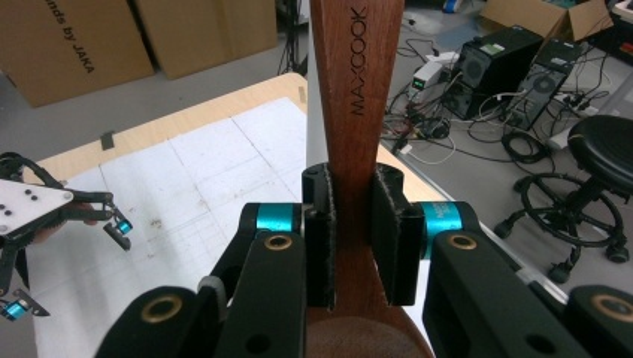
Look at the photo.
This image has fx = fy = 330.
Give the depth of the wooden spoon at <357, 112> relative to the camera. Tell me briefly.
The depth is 0.08 m.
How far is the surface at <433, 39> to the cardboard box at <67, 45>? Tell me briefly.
~2.14 m
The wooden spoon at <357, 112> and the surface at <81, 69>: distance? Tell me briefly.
Straight line: 2.04 m.
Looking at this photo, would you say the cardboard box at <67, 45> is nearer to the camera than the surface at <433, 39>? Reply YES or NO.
YES.
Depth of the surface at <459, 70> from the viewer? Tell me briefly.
Somewhere near 1.58 m.
